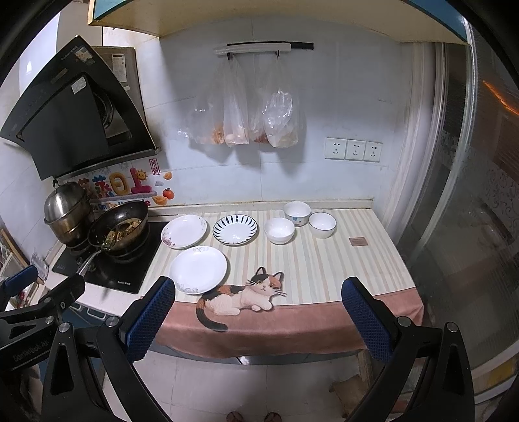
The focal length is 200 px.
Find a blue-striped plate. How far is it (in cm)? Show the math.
Pixel: (235, 229)
Endpoints: (212, 230), (258, 230)
Size in pixels = 258 − 212 = 46 px
Real size ≈ 19.7 cm
Distance from the camera = focal length × real size ÷ size in pixels = 200 × 19.7 ÷ 46 = 85.7 cm
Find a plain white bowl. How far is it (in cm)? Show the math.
Pixel: (279, 230)
Endpoints: (264, 231), (295, 231)
Size in pixels = 295 − 264 = 31 px
Real size ≈ 12.4 cm
Distance from the camera = focal length × real size ÷ size in pixels = 200 × 12.4 ÷ 31 = 80.0 cm
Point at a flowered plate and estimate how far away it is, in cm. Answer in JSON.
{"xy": [184, 230], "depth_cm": 88.4}
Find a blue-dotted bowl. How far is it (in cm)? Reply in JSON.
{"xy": [297, 213], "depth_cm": 87.8}
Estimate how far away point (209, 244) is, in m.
0.813
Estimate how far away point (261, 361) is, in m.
0.963
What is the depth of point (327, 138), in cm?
74.5
